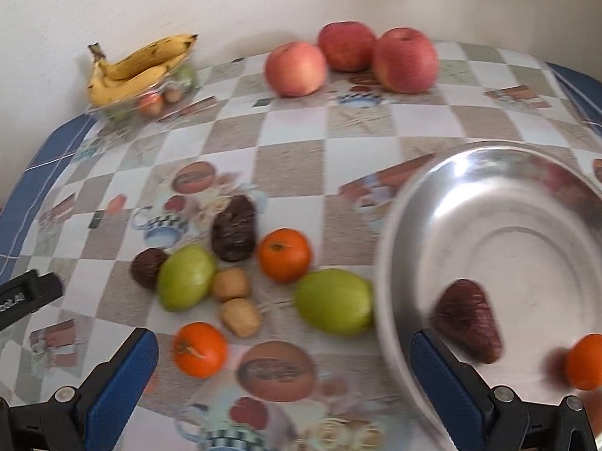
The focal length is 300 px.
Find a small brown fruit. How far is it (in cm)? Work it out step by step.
Position in the image: (238, 314)
Edge pixels: (225, 302), (256, 332)
Span in pixels = √((256 - 225)² + (332 - 302)²) = 43 px
Actual span ≈ 2.8 cm
Distance = focal length · actual span / span in pixels = 300 · 2.8 / 43 = 19.5 cm
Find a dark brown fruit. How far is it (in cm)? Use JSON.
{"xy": [462, 315], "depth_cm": 14.3}
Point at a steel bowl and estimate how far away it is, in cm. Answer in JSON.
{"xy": [500, 215], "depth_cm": 18.9}
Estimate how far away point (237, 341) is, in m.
0.20
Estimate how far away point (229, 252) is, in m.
0.21
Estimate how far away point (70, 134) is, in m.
0.52
